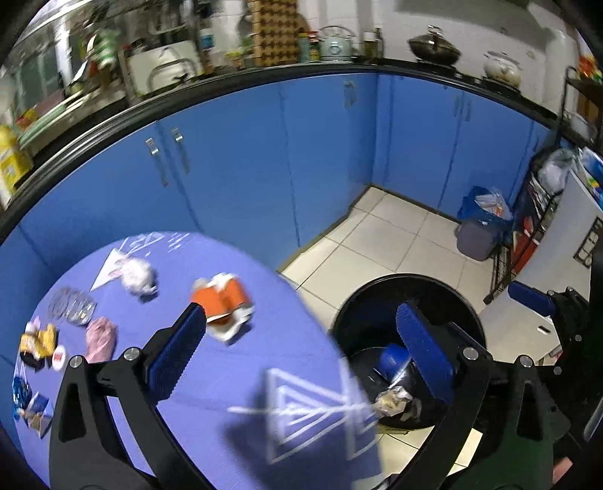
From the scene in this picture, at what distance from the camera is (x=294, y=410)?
148 mm

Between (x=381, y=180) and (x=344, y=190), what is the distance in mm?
394

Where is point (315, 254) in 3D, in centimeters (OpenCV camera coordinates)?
(6.9, 5.7, 107.6)

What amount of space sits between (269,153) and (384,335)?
57.8 centimetres

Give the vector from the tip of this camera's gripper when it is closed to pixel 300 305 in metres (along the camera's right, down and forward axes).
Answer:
(0.000, 0.027, 0.093)

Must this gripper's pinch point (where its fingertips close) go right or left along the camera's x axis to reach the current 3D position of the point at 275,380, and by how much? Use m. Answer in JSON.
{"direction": "left", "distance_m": 0.021}

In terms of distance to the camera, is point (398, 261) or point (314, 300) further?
point (398, 261)

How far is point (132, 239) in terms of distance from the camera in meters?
0.320

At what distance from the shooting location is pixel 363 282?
3.085 feet

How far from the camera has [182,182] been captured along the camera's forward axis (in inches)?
18.99

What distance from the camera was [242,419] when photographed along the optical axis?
0.143m

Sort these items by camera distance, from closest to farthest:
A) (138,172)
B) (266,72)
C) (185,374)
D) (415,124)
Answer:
(185,374), (138,172), (266,72), (415,124)

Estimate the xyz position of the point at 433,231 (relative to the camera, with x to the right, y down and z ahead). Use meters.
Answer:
(0.726, -0.055, 1.121)

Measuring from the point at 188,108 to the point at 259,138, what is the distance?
240 mm

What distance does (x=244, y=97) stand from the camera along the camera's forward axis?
50.2cm

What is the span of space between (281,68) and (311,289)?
31.96 inches

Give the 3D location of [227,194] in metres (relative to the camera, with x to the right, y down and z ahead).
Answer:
(-0.201, -0.132, 0.609)

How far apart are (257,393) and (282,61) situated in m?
1.299

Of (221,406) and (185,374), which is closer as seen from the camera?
(221,406)

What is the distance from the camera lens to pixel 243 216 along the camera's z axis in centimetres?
69.4

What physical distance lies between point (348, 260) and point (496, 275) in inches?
28.44

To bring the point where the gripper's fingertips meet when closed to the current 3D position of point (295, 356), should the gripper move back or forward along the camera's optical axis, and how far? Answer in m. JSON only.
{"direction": "forward", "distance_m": 0.054}

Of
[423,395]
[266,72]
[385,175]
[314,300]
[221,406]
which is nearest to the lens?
[221,406]

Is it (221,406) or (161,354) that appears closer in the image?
(161,354)

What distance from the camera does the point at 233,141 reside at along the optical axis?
1.791ft

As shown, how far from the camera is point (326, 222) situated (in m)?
1.112

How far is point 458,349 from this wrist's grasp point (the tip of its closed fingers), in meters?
0.088
